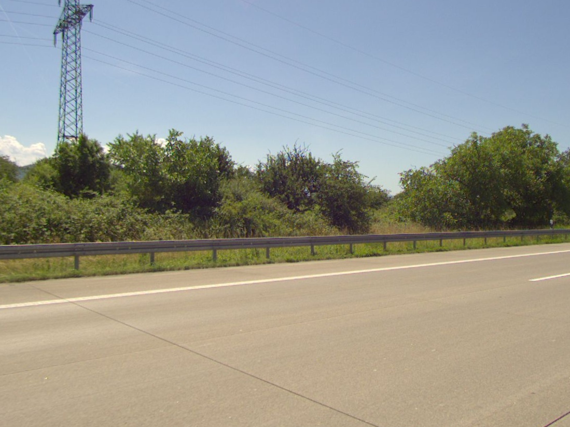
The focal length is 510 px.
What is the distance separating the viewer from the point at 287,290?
9.90 metres

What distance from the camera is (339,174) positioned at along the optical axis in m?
33.4

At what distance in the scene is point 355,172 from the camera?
1310 inches

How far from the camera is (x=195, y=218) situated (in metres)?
24.6

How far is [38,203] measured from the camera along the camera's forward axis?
20045 millimetres

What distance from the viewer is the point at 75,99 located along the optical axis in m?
65.5

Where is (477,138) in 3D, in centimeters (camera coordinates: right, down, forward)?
(1477, -553, 3972)

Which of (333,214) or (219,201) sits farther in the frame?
(333,214)

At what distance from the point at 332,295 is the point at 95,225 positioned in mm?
14170

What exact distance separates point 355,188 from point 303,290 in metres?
22.8

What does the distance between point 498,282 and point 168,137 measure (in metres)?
19.6

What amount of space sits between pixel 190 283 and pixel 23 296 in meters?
3.18

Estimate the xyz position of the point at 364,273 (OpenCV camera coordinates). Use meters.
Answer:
(1.96, 1.43, 12.73)

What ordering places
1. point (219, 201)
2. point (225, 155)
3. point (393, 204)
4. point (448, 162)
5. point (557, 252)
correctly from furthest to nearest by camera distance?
point (393, 204) > point (448, 162) > point (225, 155) > point (219, 201) > point (557, 252)

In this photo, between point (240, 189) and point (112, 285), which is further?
point (240, 189)

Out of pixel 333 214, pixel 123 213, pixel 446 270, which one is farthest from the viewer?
pixel 333 214

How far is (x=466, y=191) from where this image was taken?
40.0m

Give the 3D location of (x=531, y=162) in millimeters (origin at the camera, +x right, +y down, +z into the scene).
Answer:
(20670, -4097, 43433)

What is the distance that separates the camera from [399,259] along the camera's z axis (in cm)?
1663

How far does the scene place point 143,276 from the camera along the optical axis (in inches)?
466

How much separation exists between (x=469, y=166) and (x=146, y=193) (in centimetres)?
2639

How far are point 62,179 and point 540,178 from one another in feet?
116

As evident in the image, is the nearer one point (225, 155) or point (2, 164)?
point (225, 155)
